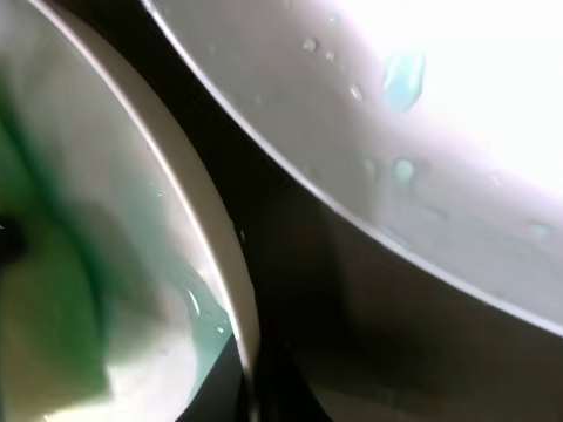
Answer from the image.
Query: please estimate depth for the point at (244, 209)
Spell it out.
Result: Nine centimetres
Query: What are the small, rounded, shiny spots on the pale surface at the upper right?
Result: Droplets of liquid
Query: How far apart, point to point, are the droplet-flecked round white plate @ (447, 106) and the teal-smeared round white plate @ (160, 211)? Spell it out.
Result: Seven centimetres
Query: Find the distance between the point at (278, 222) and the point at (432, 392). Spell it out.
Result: Five centimetres
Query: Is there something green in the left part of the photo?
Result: Yes, there is something green on the left.
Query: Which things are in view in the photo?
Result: Two white plates, a blurry green object, liquid droplets and dark gripper tips
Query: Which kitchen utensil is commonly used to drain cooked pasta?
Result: A colander
